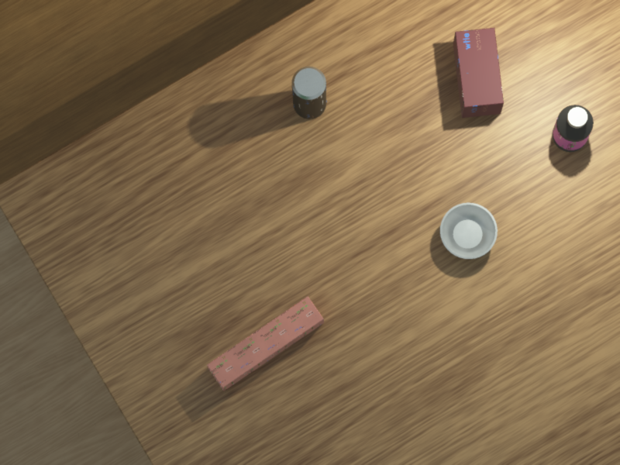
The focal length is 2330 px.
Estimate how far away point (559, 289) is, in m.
3.642
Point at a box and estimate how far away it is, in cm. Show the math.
Position in the image: (265, 343)
Edges: (215, 377), (316, 308)
Apparent size = sqrt((316 - 215)**2 + (377 - 308)**2) = 122 px
True size ~ 18.9 cm
Distance from the camera = focal length * true size / apparent size = 2330 * 18.9 / 122 = 361.0 cm
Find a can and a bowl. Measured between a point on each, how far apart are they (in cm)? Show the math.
Can: pixel (309, 92), depth ~ 356.9 cm
Bowl: pixel (468, 230), depth ~ 365.7 cm
Gap in the image plane ~ 32.7 cm
Depth gap = 365.7 - 356.9 = 8.8 cm
Distance = sqrt(gap in the image plane**2 + depth gap**2) = sqrt(32.7**2 + 8.8**2) = 33.9 cm
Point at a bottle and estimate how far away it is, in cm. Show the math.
Position in the image: (573, 128)
Edges: (556, 121), (588, 135)
Apparent size = sqrt((588 - 556)**2 + (135 - 121)**2) = 35 px
True size ~ 5.4 cm
Distance from the camera = focal length * true size / apparent size = 2330 * 5.4 / 35 = 359.5 cm
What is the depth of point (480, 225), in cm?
365.8
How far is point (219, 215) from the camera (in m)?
3.671
